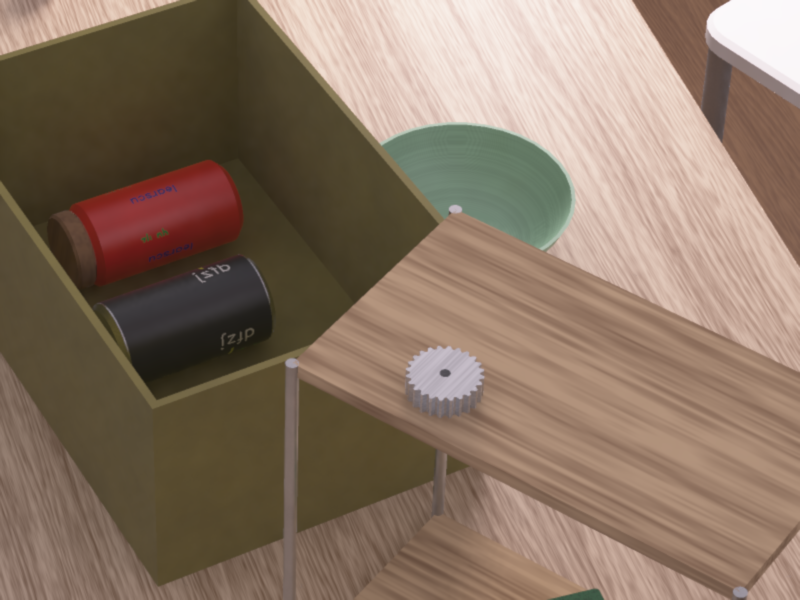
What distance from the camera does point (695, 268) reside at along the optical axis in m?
2.36

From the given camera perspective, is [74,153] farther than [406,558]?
Yes

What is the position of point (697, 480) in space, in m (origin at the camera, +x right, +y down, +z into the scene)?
(0.172, 0.105, 1.791)

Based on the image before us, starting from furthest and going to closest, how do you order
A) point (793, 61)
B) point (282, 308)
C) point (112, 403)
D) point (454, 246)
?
point (793, 61), point (282, 308), point (112, 403), point (454, 246)

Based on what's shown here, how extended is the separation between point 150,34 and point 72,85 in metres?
0.07

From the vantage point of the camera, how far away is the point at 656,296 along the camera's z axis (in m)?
2.33

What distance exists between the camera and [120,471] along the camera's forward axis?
82.43 inches

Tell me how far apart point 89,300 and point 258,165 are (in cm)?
18.5

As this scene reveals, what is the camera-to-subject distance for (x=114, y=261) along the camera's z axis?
227.8 centimetres

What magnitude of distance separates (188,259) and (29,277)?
0.743ft

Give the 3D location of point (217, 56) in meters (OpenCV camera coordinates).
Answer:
(-0.139, -0.185, 2.353)

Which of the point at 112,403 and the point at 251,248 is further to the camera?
the point at 251,248

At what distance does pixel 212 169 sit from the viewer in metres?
2.32

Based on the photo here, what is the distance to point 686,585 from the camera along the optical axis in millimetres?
2119

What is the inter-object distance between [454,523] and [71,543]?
0.27m

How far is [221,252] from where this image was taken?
2.35 meters

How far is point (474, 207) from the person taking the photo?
2.40 metres
